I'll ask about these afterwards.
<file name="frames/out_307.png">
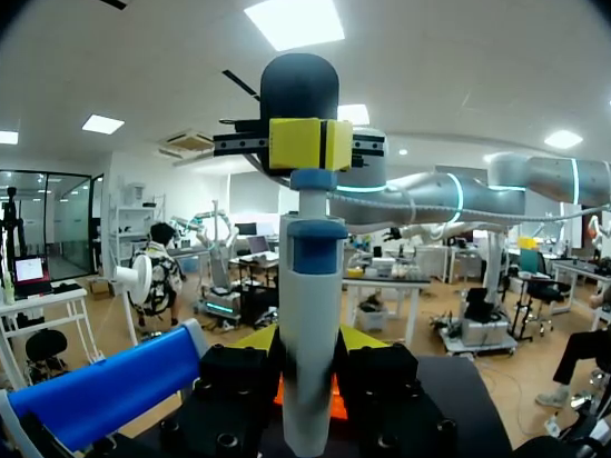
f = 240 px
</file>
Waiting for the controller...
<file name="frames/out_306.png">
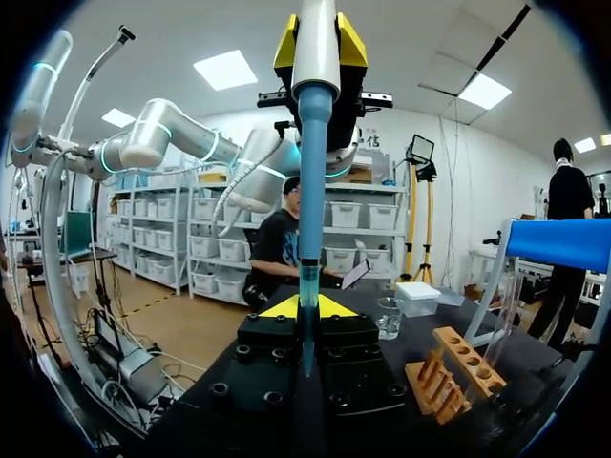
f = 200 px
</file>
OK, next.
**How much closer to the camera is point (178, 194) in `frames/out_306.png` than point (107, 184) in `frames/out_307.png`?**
4.0 ft.

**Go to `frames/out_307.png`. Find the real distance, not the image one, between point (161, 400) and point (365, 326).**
8.0 ft.

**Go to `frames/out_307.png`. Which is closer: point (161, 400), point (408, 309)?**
Point (161, 400).

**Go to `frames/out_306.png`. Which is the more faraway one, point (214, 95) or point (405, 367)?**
Point (214, 95).

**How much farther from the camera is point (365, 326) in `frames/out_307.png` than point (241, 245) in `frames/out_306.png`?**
1.3 ft.

